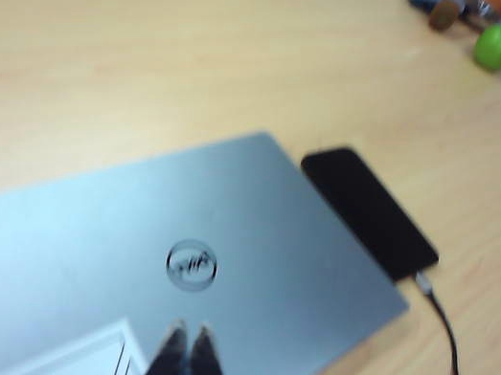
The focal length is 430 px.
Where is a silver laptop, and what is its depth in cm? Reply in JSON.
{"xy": [215, 234], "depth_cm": 36.3}
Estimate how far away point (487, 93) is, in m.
0.750
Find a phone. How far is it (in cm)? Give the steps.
Location: (337, 172)
Endpoints: (321, 152), (418, 270)
Apparent size = sqrt((418 - 321)^2 + (270 - 152)^2) = 153 px
True size ≈ 15.7 cm
Distance = focal length * true size / apparent size = 430 * 15.7 / 153 = 44.1 cm
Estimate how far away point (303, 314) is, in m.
0.340
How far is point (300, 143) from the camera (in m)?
0.511
